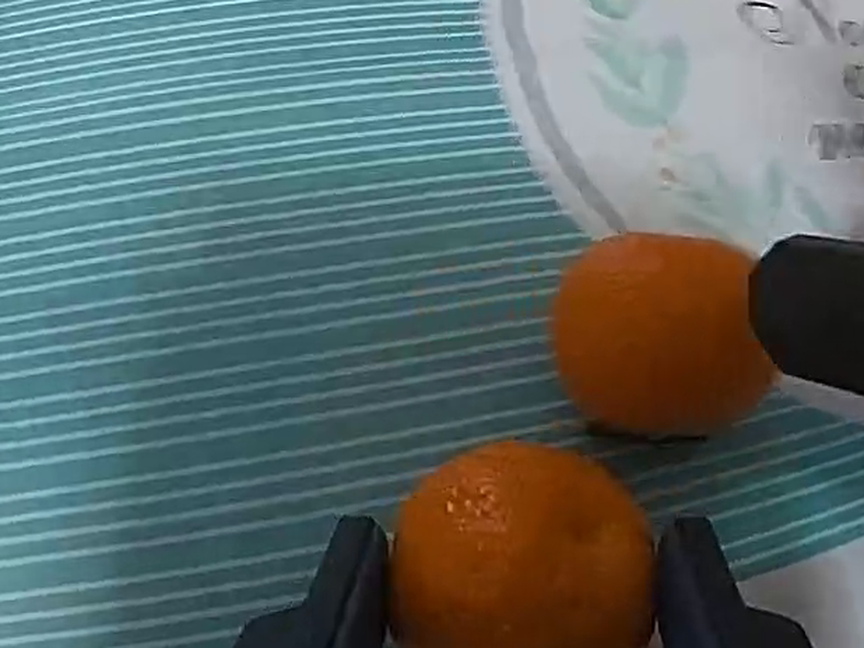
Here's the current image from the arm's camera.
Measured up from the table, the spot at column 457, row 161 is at 0 mm.
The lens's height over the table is 142 mm.
